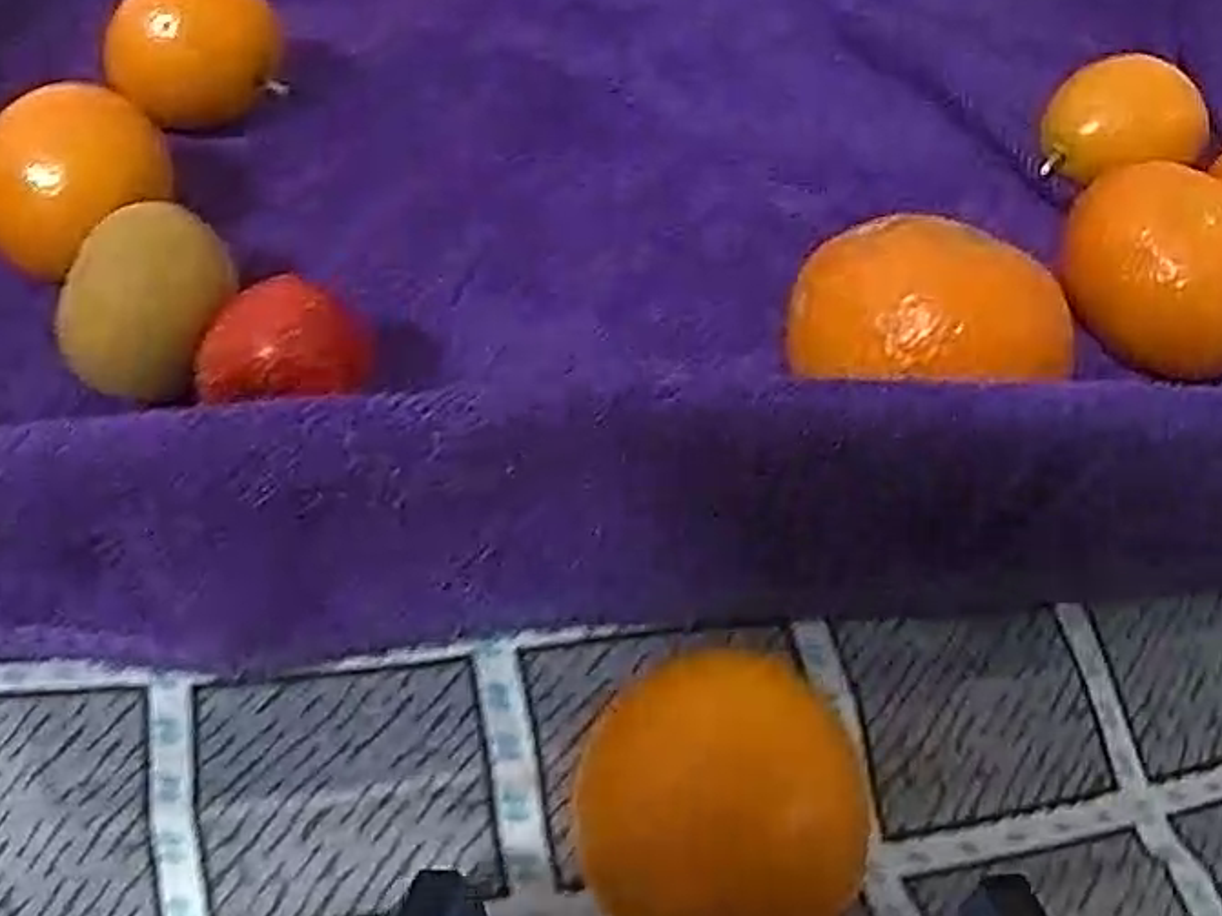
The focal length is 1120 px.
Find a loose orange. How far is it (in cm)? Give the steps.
Location: (723, 804)
Edge pixels: (573, 858), (862, 768)
Size in the image = √((862 - 573)² + (858 - 768)²) = 303 px
Actual size ≈ 3.2 cm
Depth = focal length × actual size / size in the image = 1120 × 3.2 / 303 = 11.8 cm
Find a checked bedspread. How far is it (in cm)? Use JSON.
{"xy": [13, 809], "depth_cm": 11.7}
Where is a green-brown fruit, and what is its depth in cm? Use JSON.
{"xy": [144, 299], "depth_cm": 13.3}
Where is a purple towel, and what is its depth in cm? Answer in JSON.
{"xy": [560, 518], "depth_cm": 12.9}
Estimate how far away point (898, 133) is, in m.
0.22
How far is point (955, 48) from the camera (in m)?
0.24
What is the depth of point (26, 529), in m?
0.11
